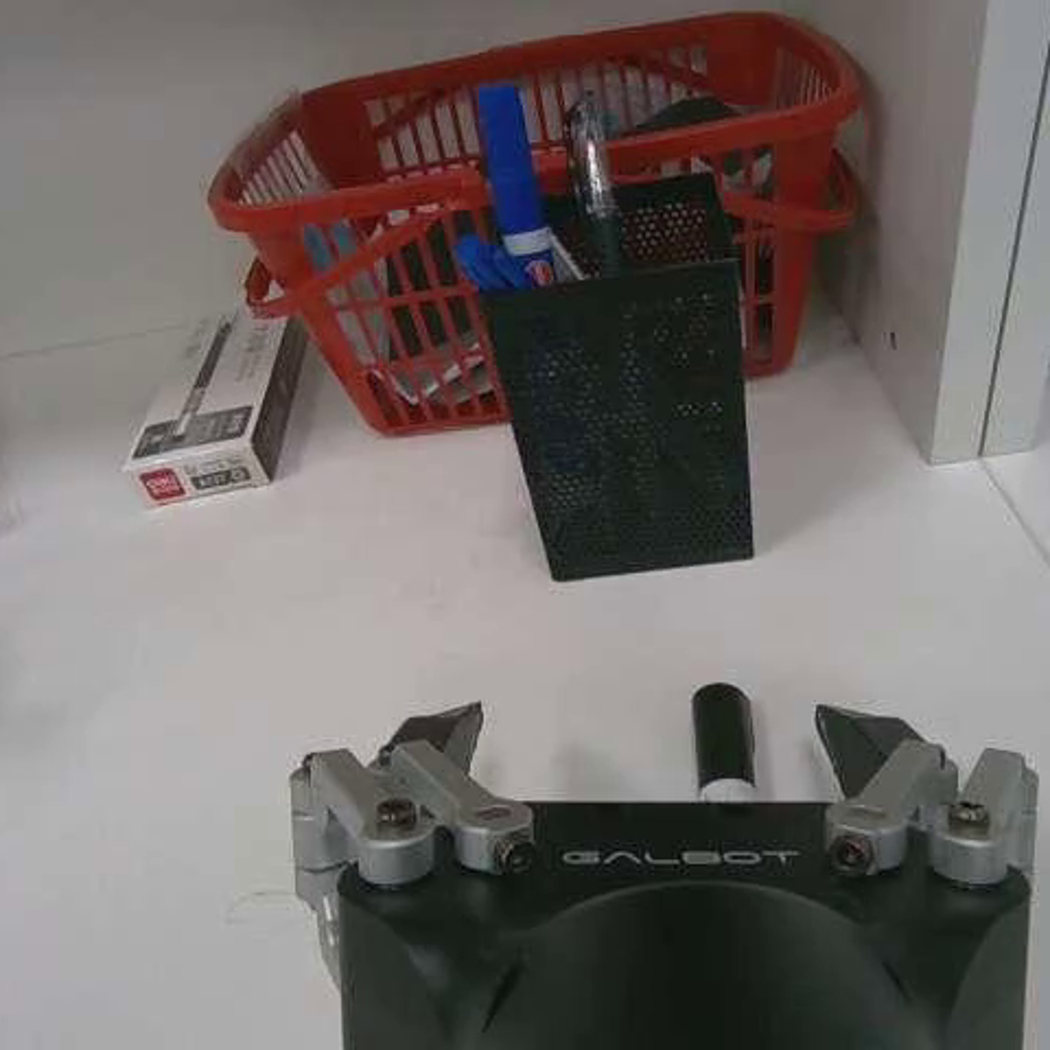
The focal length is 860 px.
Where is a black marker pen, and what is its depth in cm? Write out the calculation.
Pixel: (722, 742)
Opposite edges: (694, 745), (753, 741)
Apparent size = sqrt((753 - 694)^2 + (745 - 741)^2) = 59 px
Actual size ≈ 1.6 cm
Distance from the camera = focal length * actual size / apparent size = 860 * 1.6 / 59 = 23.3 cm
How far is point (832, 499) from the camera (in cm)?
31.4
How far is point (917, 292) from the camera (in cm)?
30.4
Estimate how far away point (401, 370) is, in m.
0.356
